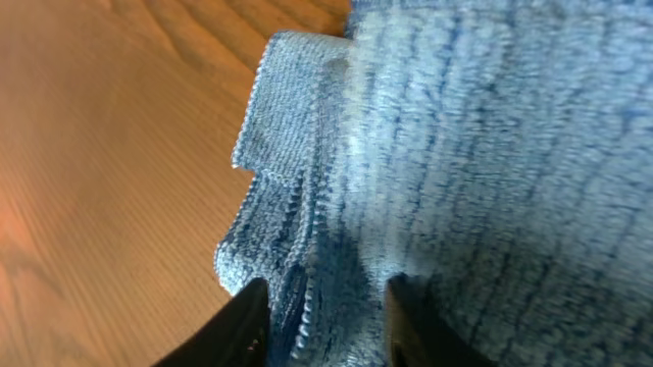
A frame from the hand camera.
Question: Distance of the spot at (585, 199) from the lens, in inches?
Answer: 2.7 in, roughly.

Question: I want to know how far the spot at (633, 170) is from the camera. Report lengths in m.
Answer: I'd estimate 0.064 m.

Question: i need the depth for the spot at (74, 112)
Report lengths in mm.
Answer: Maybe 218 mm.

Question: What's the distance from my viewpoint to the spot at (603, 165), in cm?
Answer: Around 6.6 cm.

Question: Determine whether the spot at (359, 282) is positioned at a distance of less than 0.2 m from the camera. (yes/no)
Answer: yes

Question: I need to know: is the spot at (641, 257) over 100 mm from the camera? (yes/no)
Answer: no

